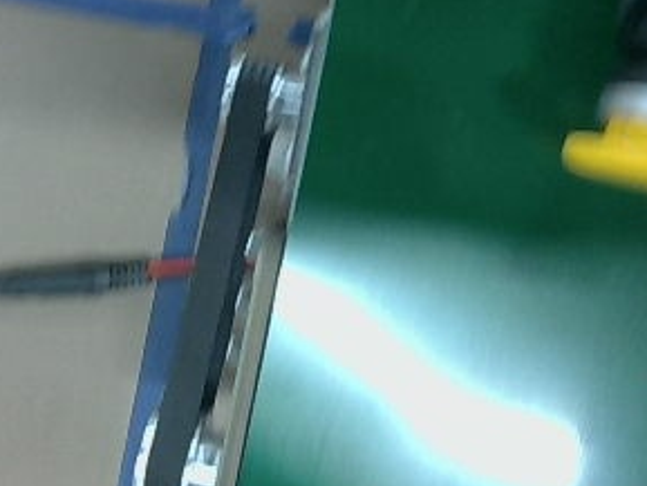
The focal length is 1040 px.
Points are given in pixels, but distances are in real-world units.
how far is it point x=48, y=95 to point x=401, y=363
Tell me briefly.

Straight-line distance, point x=48, y=95 to point x=401, y=363: 0.150 m.

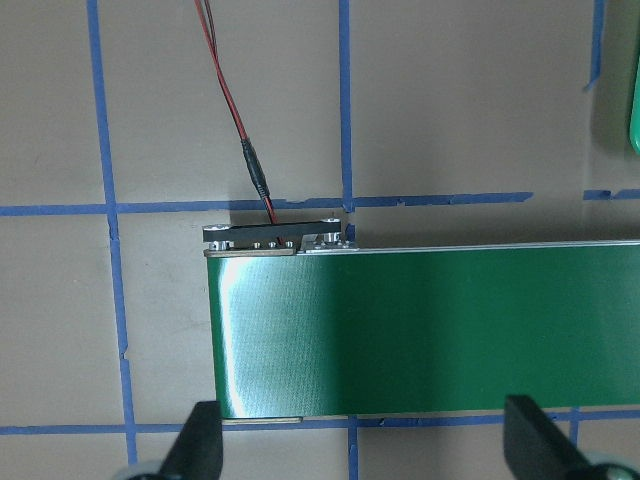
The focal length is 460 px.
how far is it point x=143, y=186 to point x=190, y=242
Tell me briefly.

Straight-line distance, point x=143, y=186 to point x=190, y=242: 0.073 m.

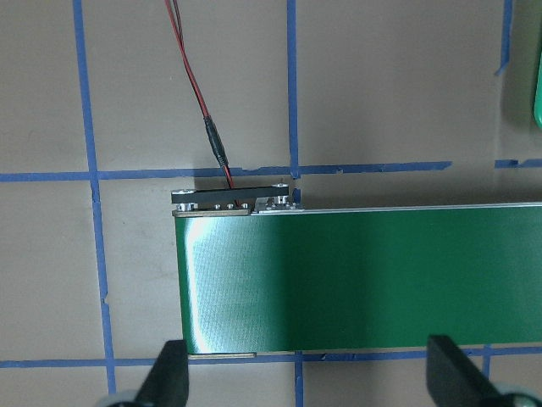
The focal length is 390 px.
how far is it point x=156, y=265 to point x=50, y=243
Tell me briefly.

Straight-line distance, point x=156, y=265 to point x=50, y=243: 0.131 m.

